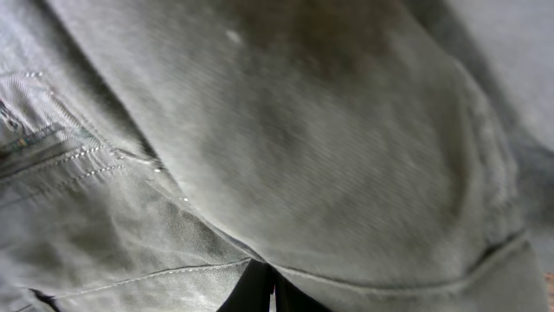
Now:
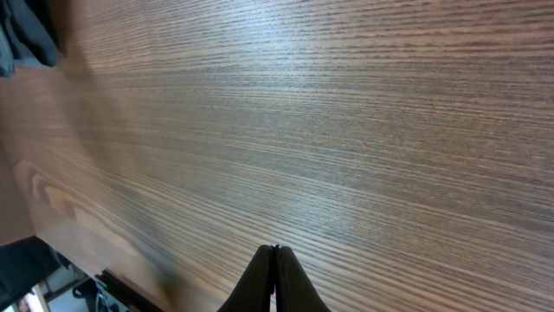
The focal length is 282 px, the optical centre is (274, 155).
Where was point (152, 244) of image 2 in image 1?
out of view
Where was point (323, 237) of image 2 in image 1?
out of view
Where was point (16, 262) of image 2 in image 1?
out of view
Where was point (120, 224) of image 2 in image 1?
out of view
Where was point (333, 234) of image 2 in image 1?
out of view
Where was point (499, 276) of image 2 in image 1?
out of view
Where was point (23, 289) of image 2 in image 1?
out of view
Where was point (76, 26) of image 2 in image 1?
out of view
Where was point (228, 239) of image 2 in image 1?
out of view
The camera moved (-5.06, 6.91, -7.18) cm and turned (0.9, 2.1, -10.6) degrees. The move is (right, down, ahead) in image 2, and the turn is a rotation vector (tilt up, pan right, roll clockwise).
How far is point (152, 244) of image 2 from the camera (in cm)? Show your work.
Match in image 1: out of view, so can't triangulate
Depth ≈ 37.5 cm
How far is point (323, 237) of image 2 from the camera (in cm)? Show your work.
Match in image 1: out of view, so can't triangulate
Depth ≈ 21.4 cm
